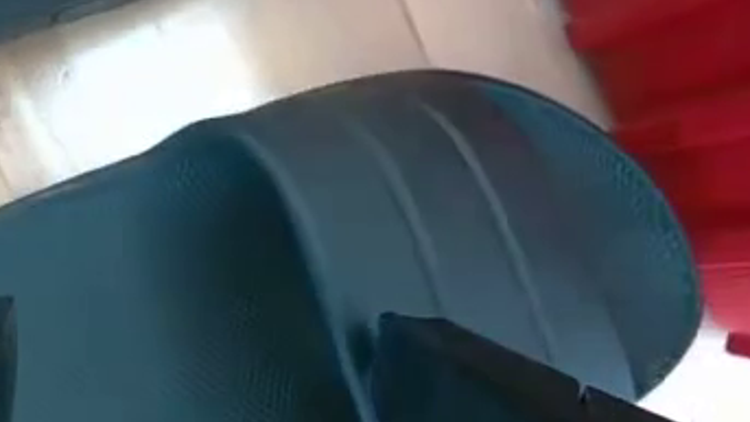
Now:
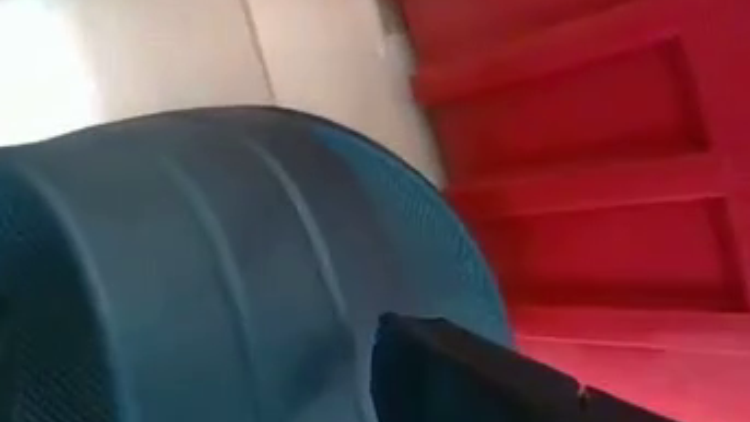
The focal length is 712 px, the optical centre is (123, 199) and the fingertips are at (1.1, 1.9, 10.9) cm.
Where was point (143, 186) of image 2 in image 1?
[333, 141]
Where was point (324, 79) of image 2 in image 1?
[477, 42]
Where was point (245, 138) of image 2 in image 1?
[409, 92]
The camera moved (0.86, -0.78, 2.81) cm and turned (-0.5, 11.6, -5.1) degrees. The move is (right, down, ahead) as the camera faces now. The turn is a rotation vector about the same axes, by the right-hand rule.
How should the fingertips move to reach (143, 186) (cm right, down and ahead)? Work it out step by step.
Same point in image 1: (333, 141)
Lens distortion: small
Corrected for the turn = (333, 141) rotated by (0.5, -11.6, 5.1) degrees = (188, 149)
Disparity in x = 188 - 143 = 45 px
Pixels from centre = 188 - 123 = 65 px
Depth = (focal length * move right - pixels from centre * move ahead) / disparity = (712 * 0.86 - 65 * 2.81) / 45 = (612.32 - 182.65) / 45 = 429.67 / 45 = 9.5 cm
Right of the camera = (x - centre x) * depth / focal length = (143 - 123) * 9.5 / 712 = 0.3 cm
Down from the camera = (y - centre y) * depth / focal length = (186 - 199) * 9.5 / 712 = -0.2 cm
Offset = (right, down, depth) - fingertips = (0.3, -0.2, 9.5) - (1.1, 1.9, 10.9) = (-0.8, -2.1, -1.4) cm
Between the fingers? no
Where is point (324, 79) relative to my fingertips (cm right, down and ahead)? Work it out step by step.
Same point in image 1: (477, 42)
Lens distortion: small
Corrected for the turn = (477, 42) rotated by (0.5, -11.6, 5.1) degrees = (324, 71)
Disparity in y = 71 - 79 = -8 px, too small to triangulate
Depth by eye ~ 17.9 cm
Right of the camera = (x - centre x) * depth / focal length = (324 - 123) * 17.9 / 712 = 5.1 cm
Down from the camera = (y - centre y) * depth / focal length = (79 - 199) * 17.9 / 712 = -3.0 cm
Offset = (right, down, depth) - fingertips = (5.1, -3.0, 17.9) - (1.1, 1.9, 10.9) = (4.0, -4.9, 7.0) cm
Between the fingers? no
